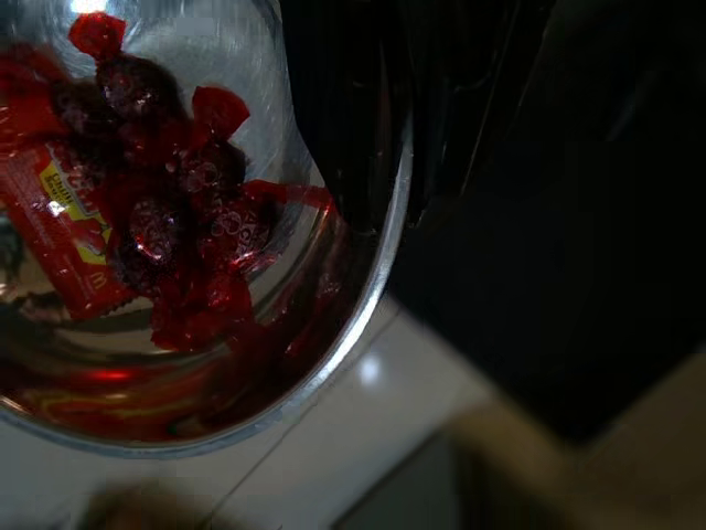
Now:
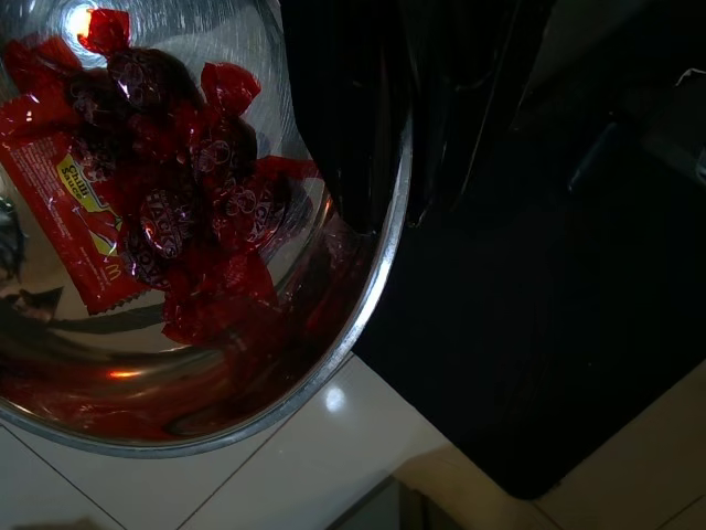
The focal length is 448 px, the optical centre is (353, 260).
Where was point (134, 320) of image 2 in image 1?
moved
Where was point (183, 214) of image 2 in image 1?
moved
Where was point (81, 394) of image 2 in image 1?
moved
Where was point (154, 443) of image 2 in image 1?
on the gripper
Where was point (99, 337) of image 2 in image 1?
moved
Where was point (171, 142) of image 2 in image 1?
moved
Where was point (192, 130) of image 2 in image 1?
moved
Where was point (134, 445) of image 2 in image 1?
on the gripper
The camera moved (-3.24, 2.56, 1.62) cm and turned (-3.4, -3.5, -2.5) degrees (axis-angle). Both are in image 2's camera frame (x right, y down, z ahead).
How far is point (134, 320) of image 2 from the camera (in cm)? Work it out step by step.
In image 1: it moved, so can't triangulate
Depth ≈ 16.0 cm
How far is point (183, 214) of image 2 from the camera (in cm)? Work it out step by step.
In image 1: it moved, so can't triangulate
Depth ≈ 15.9 cm
